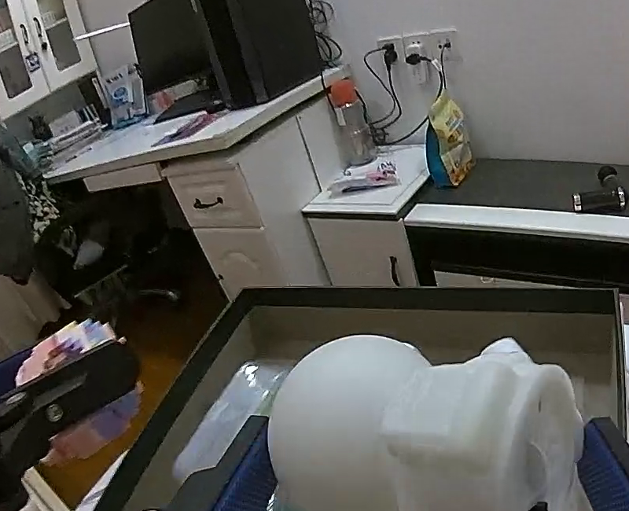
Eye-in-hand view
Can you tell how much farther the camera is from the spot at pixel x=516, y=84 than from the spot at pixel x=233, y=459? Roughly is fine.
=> Approximately 1033 mm
